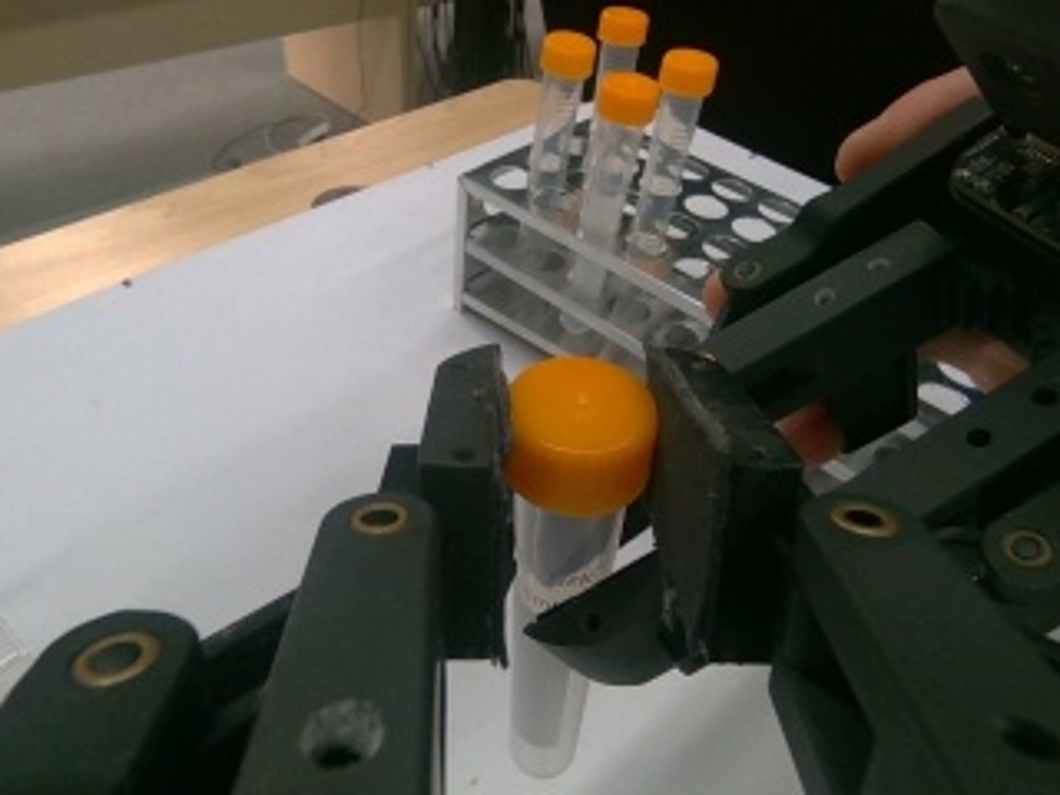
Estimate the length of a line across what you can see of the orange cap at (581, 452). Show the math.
Physical size ≈ 2.0 cm
Endpoints: (581, 359), (581, 515)
Apparent size = 515 − 359 = 156 px
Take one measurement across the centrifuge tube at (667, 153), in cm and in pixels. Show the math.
Physical size ≈ 7.9 cm
Endpoints: (643, 253), (693, 51)
Apparent size = √((693 − 643)² + (253 − 51)²) = 208 px
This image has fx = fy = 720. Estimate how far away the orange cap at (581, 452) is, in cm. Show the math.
Distance from the camera = focal length × physical size ÷ apparent size = 720 × 2.0 ÷ 156 = 9.2 cm
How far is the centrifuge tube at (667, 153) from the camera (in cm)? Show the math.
Distance from the camera = focal length × physical size ÷ apparent size = 720 × 7.9 ÷ 208 = 27.3 cm
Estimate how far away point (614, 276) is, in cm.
29.8
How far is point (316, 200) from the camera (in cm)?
46.3
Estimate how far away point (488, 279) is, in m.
0.344
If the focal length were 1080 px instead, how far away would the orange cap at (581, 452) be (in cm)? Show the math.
Distance from the camera = focal length × physical size ÷ apparent size = 1080 × 2.0 ÷ 156 = 13.8 cm
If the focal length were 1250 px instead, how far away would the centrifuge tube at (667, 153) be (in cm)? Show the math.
Distance from the camera = focal length × physical size ÷ apparent size = 1250 × 7.9 ÷ 208 = 47.5 cm
